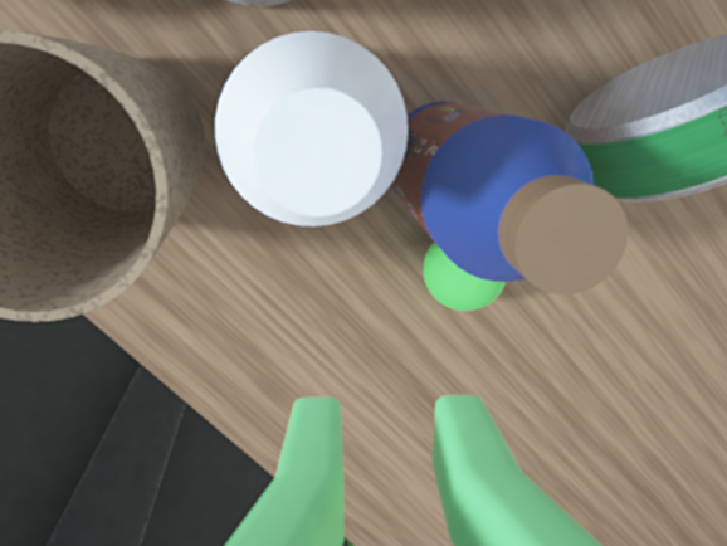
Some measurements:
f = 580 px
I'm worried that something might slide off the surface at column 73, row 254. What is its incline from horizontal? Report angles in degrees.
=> 87°
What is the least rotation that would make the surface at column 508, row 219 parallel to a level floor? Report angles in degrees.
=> 88°
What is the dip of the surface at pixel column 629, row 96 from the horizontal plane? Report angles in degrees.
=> 90°
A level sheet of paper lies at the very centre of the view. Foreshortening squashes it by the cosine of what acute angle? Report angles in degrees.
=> 21°
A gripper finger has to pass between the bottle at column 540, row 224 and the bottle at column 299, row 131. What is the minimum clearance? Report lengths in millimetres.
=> 13 mm
